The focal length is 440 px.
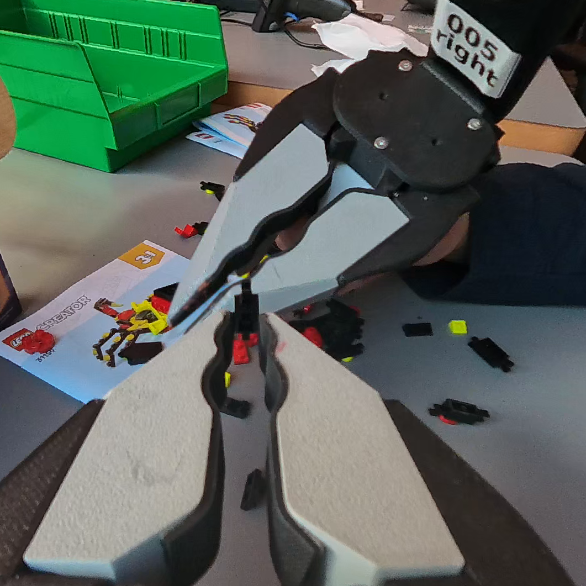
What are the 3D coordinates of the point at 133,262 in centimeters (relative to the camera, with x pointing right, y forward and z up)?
(-11.2, 30.5, 1.9)

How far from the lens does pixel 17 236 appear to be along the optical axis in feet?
1.053

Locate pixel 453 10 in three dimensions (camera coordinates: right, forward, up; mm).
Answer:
(57, 188, 101)

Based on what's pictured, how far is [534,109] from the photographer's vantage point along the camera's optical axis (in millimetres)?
575

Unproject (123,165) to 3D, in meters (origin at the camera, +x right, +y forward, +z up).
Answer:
(-0.164, 0.431, 0.117)

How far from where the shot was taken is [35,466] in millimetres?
71

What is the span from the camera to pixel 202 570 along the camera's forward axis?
0.227 ft

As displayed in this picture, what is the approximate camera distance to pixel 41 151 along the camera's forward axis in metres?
0.431

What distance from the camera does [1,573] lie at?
0.053 metres

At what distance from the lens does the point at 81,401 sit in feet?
0.672

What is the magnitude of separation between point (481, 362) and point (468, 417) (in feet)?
0.174

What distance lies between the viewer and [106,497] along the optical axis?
6.7cm

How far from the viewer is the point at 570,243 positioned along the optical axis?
30.3 cm
